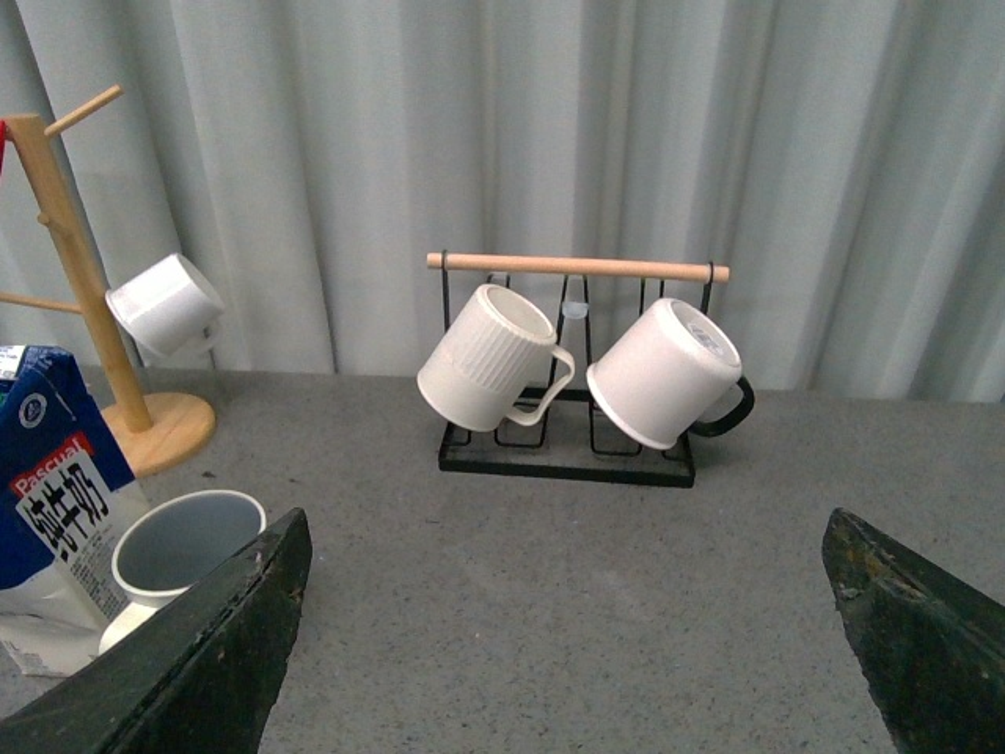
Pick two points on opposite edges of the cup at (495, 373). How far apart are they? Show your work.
Physical size ≈ 11.3 cm
Opposite edges: (459, 424), (539, 312)
Size in pixels = √((539 − 459)² + (424 − 312)²) = 138 px
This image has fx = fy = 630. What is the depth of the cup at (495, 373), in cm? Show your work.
Distance = focal length × physical size ÷ size in pixels = 630 × 11.3 ÷ 138 = 51.6 cm
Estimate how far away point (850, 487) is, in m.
0.541
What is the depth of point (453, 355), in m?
0.492
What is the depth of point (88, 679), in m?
0.064
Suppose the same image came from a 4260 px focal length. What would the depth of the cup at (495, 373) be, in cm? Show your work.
Distance = focal length × physical size ÷ size in pixels = 4260 × 11.3 ÷ 138 = 348.8 cm
